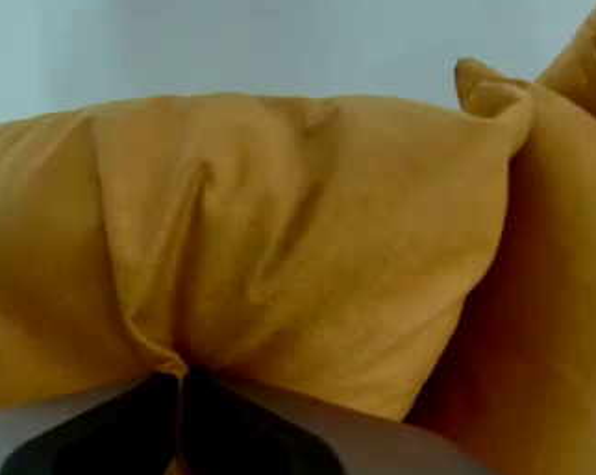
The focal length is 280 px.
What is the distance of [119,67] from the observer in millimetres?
233

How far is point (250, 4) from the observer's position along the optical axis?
0.20 meters

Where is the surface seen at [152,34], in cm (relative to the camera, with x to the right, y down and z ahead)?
(-12.6, -20.8, 21.7)

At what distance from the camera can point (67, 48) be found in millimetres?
228

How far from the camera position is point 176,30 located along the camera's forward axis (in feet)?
0.70

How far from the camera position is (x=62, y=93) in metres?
0.25

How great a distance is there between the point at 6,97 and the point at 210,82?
39.9 cm

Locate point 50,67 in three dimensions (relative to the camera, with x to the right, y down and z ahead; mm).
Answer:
(-304, -240, 239)

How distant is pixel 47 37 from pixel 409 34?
1.377ft

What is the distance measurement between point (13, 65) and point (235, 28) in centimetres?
38.4

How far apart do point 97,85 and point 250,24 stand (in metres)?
0.19

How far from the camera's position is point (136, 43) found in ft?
0.73

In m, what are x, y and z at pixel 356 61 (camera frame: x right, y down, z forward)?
(0.053, -0.134, 0.211)

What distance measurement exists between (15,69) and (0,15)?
11.5 cm

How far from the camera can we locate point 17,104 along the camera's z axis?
0.880 ft

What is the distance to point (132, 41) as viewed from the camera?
0.726 feet

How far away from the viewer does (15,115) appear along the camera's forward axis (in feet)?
0.91
